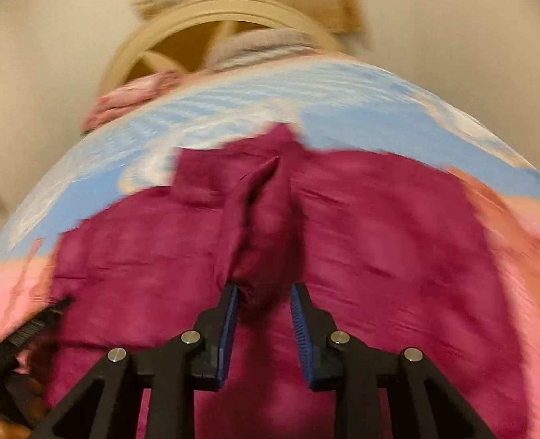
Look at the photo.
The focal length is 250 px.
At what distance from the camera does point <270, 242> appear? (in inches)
6.3
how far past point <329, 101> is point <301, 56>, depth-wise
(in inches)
24.7
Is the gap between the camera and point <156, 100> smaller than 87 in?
Yep
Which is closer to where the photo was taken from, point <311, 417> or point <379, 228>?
point <311, 417>
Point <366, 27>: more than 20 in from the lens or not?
Yep
